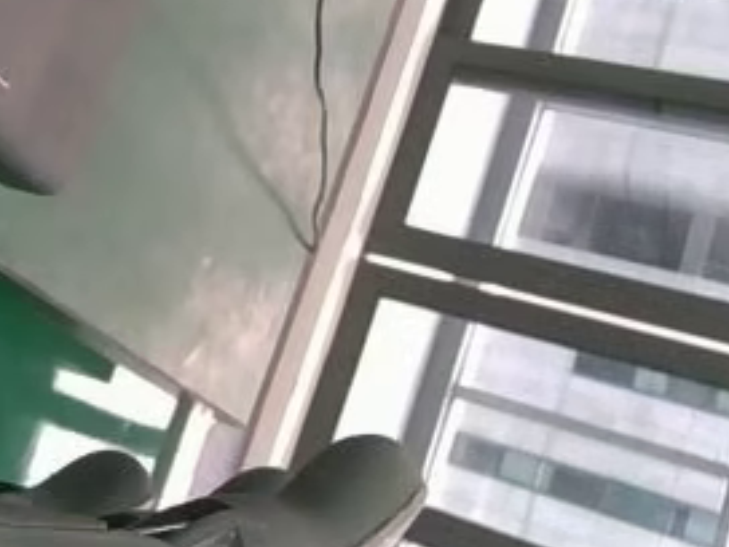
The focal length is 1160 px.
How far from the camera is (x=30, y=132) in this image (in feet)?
1.238

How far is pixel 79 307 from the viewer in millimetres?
500

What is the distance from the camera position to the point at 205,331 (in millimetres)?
634

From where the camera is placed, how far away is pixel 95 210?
19.20 inches

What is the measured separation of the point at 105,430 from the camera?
0.584 meters
